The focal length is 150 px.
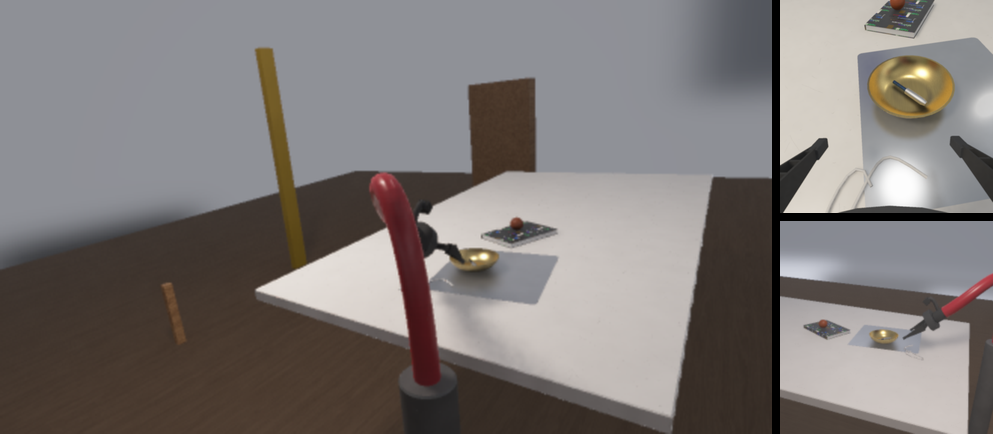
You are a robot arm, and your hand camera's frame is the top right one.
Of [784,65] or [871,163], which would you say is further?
[784,65]

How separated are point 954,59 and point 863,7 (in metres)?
0.342

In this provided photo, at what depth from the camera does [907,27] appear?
1.150ft

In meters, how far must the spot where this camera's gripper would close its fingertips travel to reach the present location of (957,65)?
0.223

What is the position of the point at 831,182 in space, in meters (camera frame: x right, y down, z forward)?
(-0.065, 0.090, 0.177)

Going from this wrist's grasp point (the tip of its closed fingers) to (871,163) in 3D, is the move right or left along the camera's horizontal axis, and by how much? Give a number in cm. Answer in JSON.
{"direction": "left", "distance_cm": 2.1}

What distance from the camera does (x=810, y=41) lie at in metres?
0.370

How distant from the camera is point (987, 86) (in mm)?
248

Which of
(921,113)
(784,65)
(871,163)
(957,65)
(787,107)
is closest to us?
(871,163)

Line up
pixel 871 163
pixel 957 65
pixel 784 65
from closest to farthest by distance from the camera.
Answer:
pixel 871 163, pixel 957 65, pixel 784 65

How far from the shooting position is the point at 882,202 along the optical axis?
0.162m

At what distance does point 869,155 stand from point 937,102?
0.396ft

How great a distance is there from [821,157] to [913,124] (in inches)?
5.15

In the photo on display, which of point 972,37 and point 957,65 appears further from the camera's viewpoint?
point 972,37

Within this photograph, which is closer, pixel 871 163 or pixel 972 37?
pixel 871 163

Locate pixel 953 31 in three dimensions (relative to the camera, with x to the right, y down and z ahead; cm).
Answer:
(15.8, -17.6, 35.4)

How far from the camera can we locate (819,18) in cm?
44.2

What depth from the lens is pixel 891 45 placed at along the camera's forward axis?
1.106 feet

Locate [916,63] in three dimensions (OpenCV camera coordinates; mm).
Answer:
(52, -74, 261)

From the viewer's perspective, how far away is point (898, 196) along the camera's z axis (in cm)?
16.4

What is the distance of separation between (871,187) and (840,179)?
0.039 m

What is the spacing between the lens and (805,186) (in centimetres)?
17.7

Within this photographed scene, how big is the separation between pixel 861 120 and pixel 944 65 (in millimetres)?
187

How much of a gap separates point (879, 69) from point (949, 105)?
125mm

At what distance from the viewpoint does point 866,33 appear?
1.232ft

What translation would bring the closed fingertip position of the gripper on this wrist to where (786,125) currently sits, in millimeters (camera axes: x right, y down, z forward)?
(-154, -2, 92)
